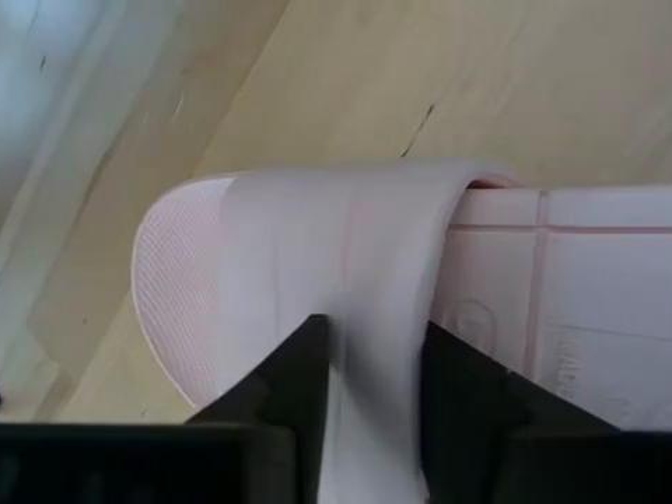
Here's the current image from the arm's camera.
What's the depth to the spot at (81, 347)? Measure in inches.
Close to 7.8 inches.
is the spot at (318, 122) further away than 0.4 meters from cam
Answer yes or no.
no
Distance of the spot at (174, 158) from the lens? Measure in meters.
The depth is 0.185 meters.
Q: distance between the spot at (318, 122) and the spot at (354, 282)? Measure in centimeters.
Approximately 9.0 centimeters.
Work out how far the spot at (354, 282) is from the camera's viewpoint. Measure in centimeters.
Approximately 9.2 centimeters.
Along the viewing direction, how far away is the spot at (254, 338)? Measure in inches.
Depth: 4.3 inches.
